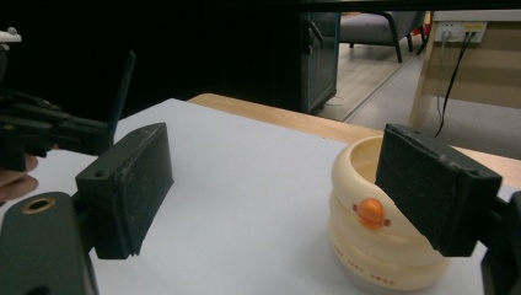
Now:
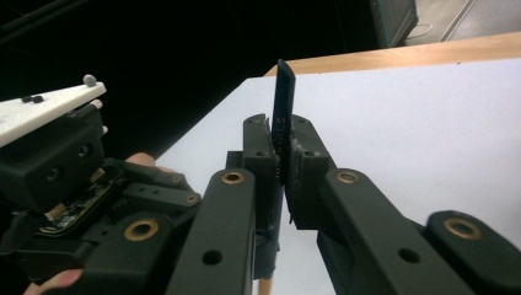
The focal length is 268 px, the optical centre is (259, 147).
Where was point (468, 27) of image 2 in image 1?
[368, 110]
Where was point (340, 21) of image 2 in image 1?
[275, 73]
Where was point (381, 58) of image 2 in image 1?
[282, 117]
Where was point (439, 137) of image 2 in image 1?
[290, 187]
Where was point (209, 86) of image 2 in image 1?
[136, 91]
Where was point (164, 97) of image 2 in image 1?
[82, 88]
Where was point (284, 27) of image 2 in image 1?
[226, 61]
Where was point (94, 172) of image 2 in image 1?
out of view
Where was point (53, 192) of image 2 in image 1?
out of view
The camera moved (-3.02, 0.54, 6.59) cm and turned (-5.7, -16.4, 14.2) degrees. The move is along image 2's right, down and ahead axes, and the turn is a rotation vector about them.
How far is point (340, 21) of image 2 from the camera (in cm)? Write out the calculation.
Same point in image 1: (275, 73)
Lens distortion: small
Without the rotation = (275, 73) rotated by (5.7, 16.4, -14.2) degrees = (332, 27)
Disparity in x = 332 - 340 = -8 px, too small to triangulate
Depth by eye ≈ 135.5 cm
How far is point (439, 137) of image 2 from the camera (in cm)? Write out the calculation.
Same point in image 1: (290, 187)
Lens distortion: small
Without the rotation = (290, 187) rotated by (5.7, 16.4, -14.2) degrees = (378, 143)
Disparity in x = 378 - 439 = -61 px
Pixels from centre = 378 - 259 = 119 px
Depth = (focal length × move right - pixels from centre × move ahead) / disparity = (268 × (-3.02) - 119 × 6.59) / (-61) = (-809.36 - 784.21) / (-61) = -1593.57 / (-61) = 26.1 cm
